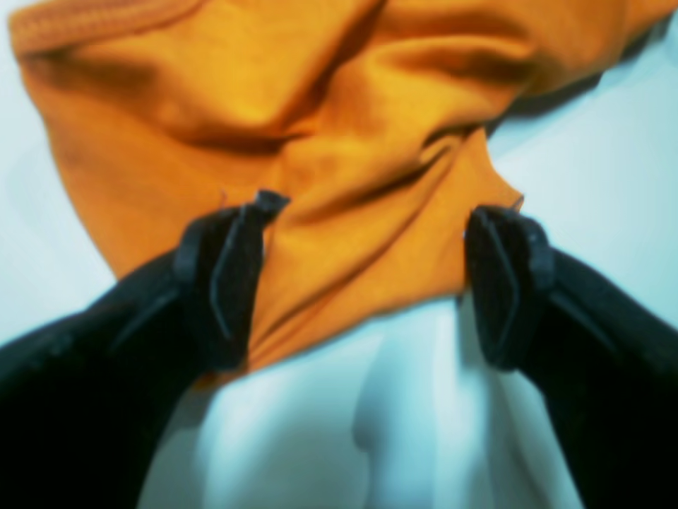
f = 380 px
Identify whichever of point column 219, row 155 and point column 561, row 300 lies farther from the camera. point column 219, row 155
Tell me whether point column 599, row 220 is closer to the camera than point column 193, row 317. no
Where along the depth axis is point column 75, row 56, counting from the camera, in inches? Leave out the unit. 4.3
